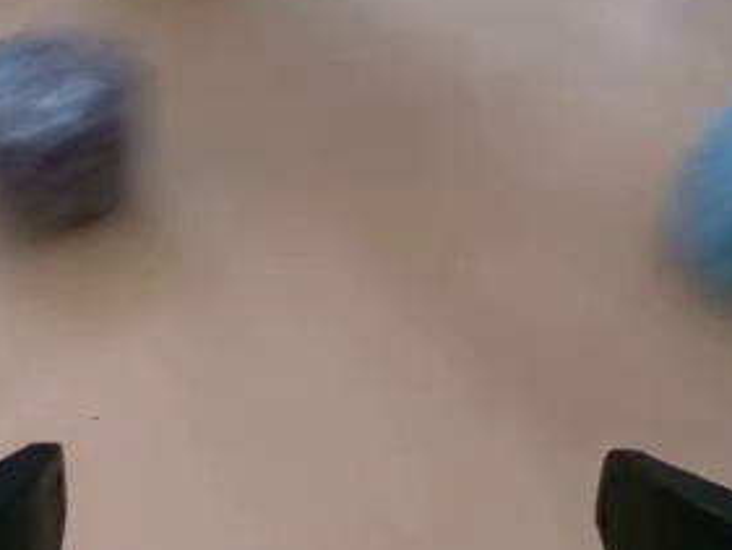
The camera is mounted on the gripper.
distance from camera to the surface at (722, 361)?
24.0 centimetres

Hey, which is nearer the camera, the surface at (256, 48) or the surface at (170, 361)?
the surface at (170, 361)

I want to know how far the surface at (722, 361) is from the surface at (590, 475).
5.7 centimetres

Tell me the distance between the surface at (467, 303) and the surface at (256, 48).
15.7 centimetres

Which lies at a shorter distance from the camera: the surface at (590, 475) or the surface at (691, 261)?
the surface at (590, 475)

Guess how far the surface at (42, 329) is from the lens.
23.2 centimetres

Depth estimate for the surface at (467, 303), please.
25.0 centimetres

